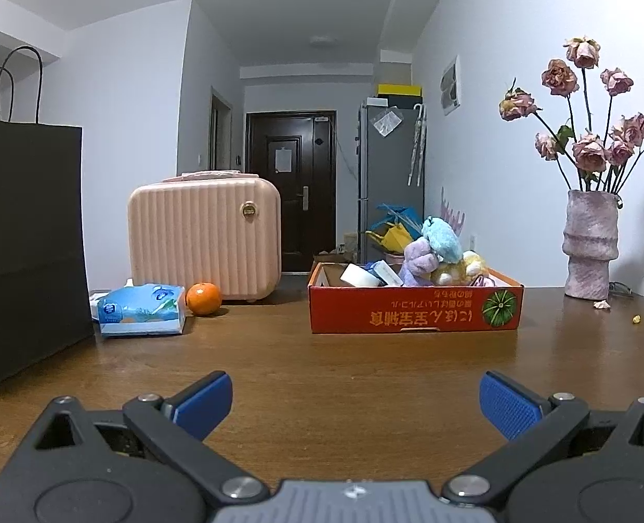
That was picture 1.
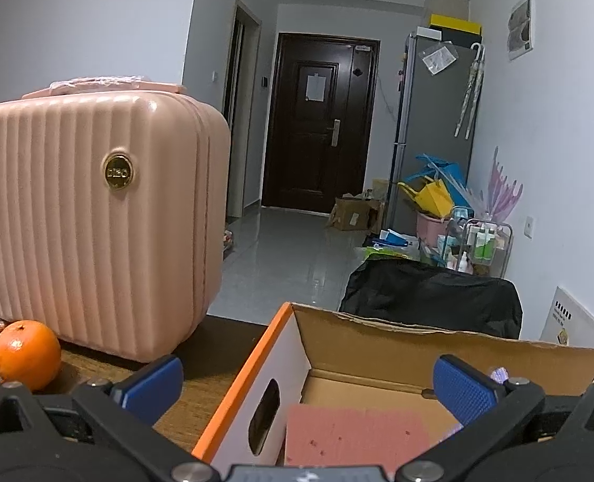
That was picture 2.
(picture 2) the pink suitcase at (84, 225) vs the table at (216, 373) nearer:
the pink suitcase
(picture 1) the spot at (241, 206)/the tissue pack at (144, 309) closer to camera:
the tissue pack at (144, 309)
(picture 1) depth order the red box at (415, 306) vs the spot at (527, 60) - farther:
the spot at (527, 60)
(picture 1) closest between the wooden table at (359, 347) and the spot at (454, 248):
the wooden table at (359, 347)
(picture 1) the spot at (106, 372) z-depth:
41.2 centimeters
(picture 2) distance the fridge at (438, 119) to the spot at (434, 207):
72.2 centimeters
